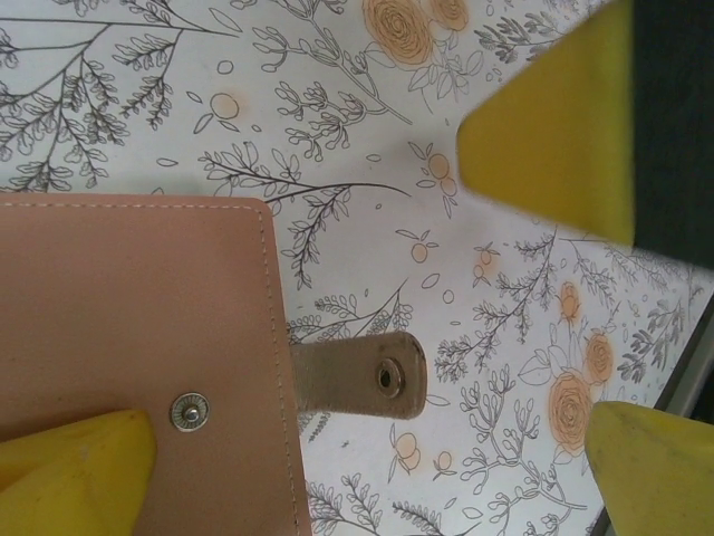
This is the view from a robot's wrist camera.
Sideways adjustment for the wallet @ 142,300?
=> Left 5.1 centimeters
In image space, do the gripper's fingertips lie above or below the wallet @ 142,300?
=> Below
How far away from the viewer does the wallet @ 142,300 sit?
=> 9.7 centimeters
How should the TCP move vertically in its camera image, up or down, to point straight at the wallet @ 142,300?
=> Up
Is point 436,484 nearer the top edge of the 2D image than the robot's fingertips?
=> No
